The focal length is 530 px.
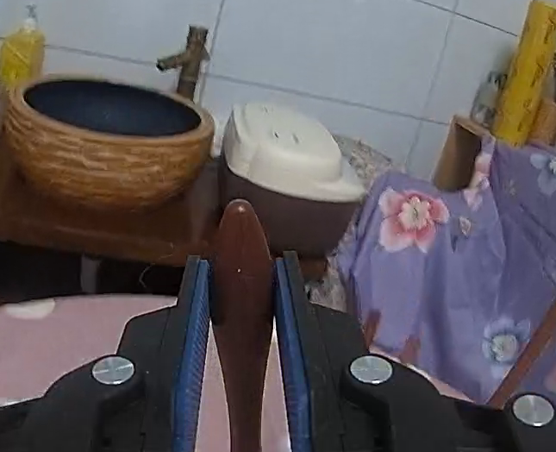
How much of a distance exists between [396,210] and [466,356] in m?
0.32

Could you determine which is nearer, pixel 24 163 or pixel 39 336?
pixel 39 336

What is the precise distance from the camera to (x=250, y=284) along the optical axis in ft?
0.39

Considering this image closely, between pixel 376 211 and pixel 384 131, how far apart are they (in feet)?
1.54

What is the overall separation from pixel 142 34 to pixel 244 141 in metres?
0.47

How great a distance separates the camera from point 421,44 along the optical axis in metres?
1.27

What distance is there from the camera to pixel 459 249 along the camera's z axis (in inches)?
38.18

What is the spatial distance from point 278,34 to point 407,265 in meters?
0.61

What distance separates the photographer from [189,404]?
0.08 meters

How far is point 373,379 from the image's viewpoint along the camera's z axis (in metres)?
0.08

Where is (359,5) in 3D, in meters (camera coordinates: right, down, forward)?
(0.201, -0.521, 1.181)

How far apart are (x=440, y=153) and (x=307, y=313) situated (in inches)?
56.37

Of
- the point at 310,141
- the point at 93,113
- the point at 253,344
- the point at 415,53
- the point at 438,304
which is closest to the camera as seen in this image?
the point at 253,344

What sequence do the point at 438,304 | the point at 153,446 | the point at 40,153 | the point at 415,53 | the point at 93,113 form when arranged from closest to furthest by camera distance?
the point at 153,446
the point at 40,153
the point at 438,304
the point at 93,113
the point at 415,53

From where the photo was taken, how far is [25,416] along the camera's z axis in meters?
0.07

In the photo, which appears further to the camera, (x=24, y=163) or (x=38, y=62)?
(x=38, y=62)

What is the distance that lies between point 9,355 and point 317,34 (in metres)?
0.99

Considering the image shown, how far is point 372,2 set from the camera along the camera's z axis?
1.18 m

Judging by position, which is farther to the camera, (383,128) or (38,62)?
(383,128)

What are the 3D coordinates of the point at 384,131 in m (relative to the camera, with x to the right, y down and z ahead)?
(0.284, -0.243, 1.362)

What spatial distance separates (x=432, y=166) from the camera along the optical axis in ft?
4.77

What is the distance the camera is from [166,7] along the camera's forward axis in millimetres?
1075

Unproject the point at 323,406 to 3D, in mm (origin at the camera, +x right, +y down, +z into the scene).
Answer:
(7, 27, 77)
